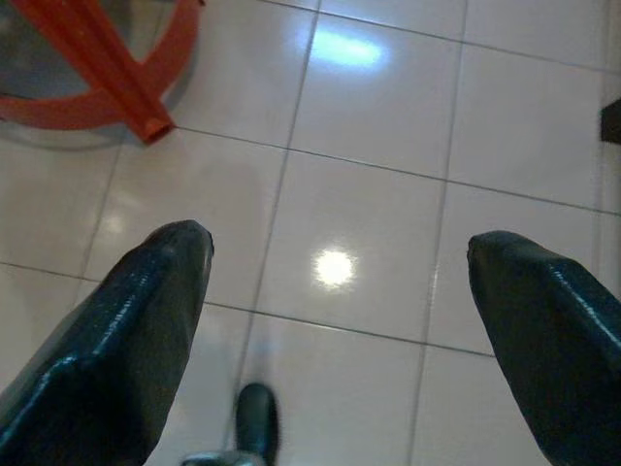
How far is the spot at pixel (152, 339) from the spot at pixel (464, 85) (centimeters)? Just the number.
88.3
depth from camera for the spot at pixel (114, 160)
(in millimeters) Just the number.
723
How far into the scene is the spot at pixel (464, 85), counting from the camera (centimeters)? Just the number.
81.5
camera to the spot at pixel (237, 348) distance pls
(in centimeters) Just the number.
65.2
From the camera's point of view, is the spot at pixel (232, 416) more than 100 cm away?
No.
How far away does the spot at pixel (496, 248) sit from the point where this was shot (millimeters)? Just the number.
87
